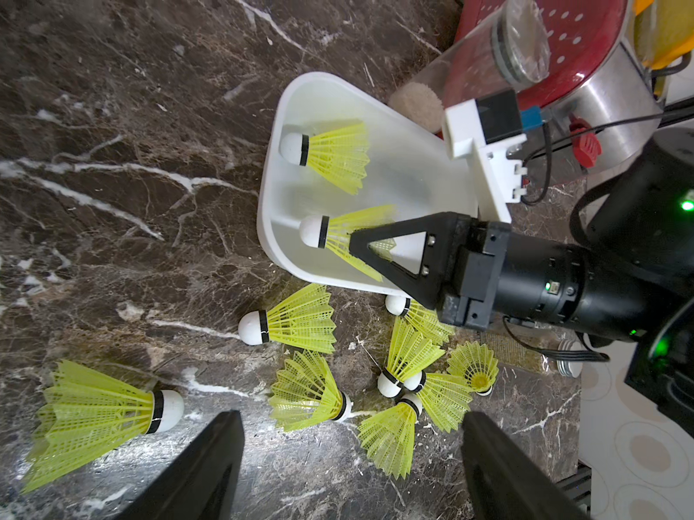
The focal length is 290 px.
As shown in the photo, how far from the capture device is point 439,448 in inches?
15.46

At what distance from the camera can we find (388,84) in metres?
0.360

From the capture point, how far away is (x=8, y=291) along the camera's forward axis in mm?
186

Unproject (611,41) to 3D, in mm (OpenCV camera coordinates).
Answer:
(239, -185, 259)

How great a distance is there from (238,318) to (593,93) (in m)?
0.395

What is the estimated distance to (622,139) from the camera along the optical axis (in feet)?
1.034

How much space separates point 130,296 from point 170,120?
0.438 ft

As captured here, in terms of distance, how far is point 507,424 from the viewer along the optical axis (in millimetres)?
474

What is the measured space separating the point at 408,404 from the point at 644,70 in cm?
41.3

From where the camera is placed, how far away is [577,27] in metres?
0.274

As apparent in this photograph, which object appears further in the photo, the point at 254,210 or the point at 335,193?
the point at 335,193

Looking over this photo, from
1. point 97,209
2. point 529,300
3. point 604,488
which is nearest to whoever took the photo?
point 529,300

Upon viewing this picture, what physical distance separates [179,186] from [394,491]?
1.268 feet

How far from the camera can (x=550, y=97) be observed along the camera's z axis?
288mm

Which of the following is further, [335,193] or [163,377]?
[335,193]

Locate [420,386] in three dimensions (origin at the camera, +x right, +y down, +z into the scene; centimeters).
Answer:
(8.6, 14.0, 34.2)

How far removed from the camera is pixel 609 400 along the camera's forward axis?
2.071ft

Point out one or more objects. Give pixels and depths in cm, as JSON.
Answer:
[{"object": "box", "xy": [407, 179], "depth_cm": 36.8}, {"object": "loose shuttlecocks", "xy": [294, 322], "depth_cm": 24.5}, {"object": "table", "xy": [118, 225], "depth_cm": 21.6}]
